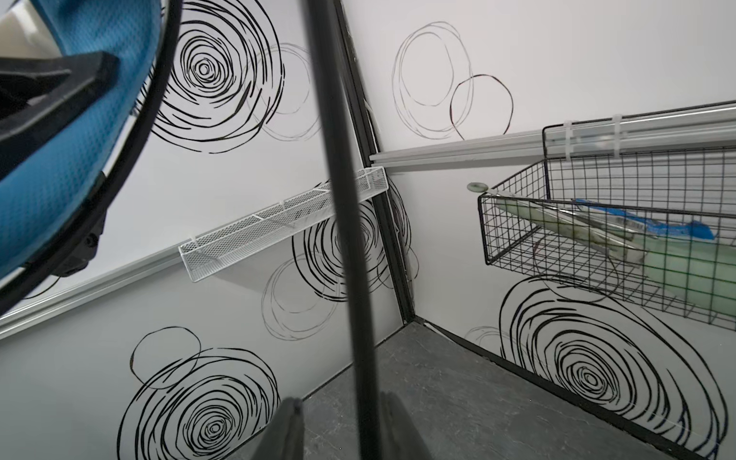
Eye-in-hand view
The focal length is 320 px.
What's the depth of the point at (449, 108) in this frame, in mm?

616 mm.

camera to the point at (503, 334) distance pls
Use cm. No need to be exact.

72 cm.

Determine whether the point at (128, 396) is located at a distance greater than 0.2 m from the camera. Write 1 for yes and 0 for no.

1

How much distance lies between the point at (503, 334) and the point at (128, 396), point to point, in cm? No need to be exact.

76 cm.

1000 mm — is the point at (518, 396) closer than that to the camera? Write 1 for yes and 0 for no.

1

